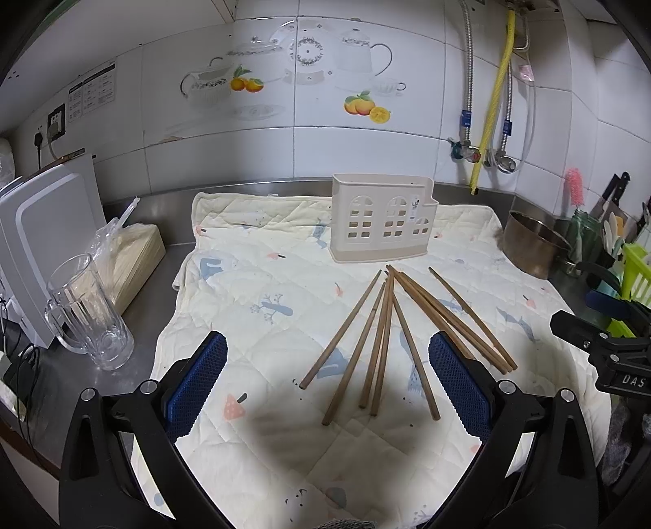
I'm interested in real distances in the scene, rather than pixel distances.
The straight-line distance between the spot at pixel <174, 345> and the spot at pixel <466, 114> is 69cm.
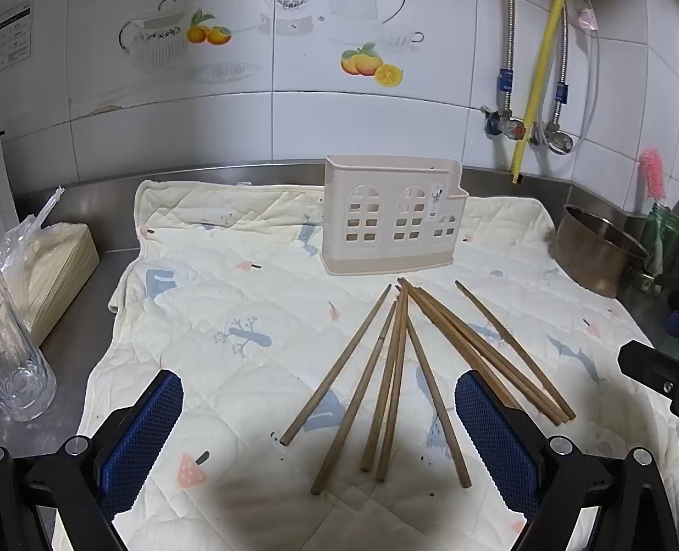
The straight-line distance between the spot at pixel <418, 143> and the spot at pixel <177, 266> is 42cm.
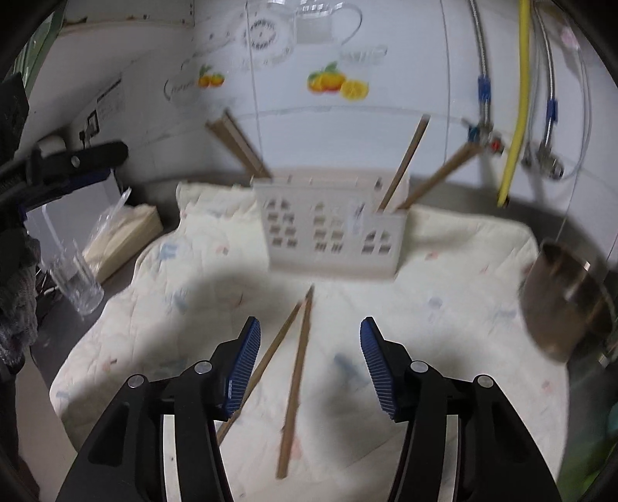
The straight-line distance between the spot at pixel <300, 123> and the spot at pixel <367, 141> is 12cm.
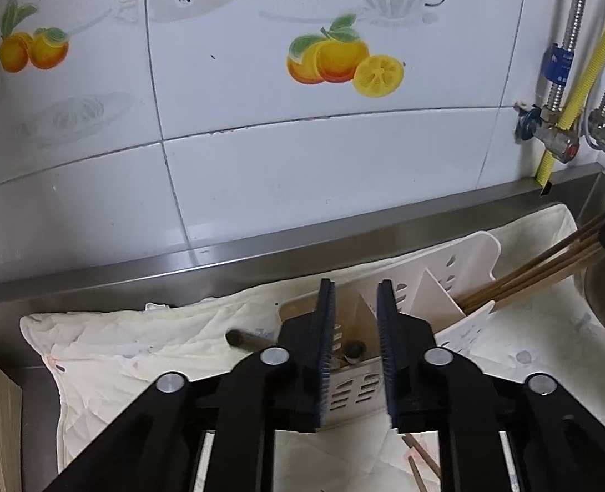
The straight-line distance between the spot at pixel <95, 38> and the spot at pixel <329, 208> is 26cm.
